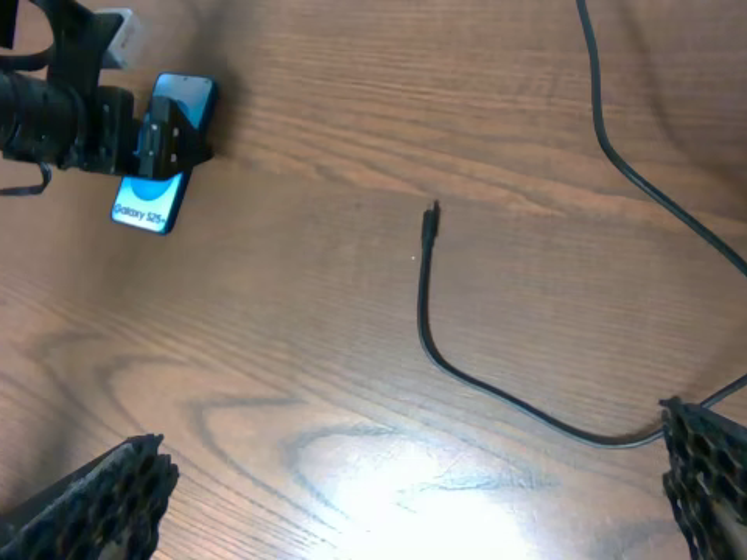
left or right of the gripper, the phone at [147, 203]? Left
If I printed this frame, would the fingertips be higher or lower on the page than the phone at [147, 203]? Lower
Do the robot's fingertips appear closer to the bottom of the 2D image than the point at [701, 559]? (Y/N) N
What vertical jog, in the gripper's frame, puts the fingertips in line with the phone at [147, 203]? Down by 0.059 metres
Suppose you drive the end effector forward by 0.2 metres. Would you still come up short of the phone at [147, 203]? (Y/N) Y
